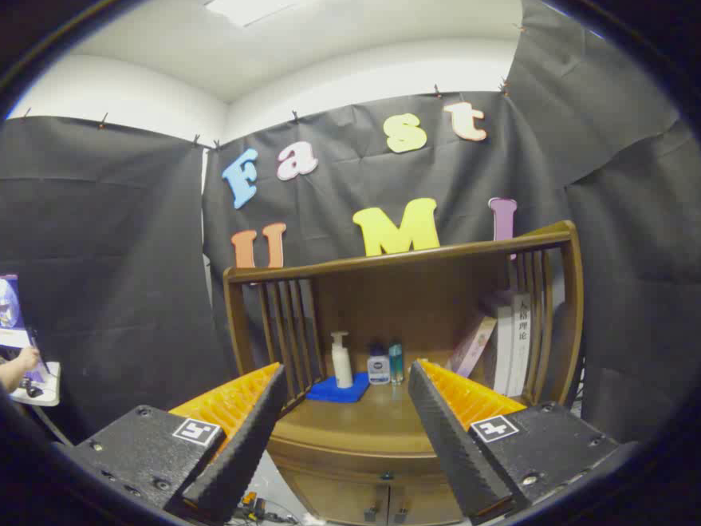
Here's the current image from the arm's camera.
Who is nearer to the camera, the white pump bottle at pixel 340,359 or the countertop at pixel 351,421? The countertop
How far is the railed shelf at pixel 402,261 from where the picture was taken (centimetres)? 31.9 cm
When you look at this photo, can you tell me which of the two, pixel 188,190 or the blue cloth at pixel 335,394, is positioned farther away from the camera that took it? Pixel 188,190
distance from the railed shelf at pixel 402,261 to pixel 135,320 (centimetres)? 109.7 cm
depth check: pixel 238,182 beyond pixel 135,250? Yes
Please report the distance between the lens and pixel 489,270. Answer in centimetres. 56.8 cm
